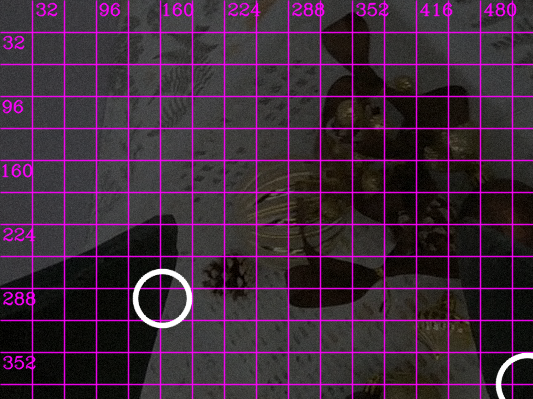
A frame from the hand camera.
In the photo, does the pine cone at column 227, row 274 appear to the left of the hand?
Yes.
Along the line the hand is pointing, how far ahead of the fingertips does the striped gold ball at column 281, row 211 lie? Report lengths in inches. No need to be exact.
3 inches along the approach axis.
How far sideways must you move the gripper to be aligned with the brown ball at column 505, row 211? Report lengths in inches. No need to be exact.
About 4 inches right, I think.
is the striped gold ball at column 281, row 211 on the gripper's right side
No.
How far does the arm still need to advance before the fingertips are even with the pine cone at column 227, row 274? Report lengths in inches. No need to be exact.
Roughly 4 inches.
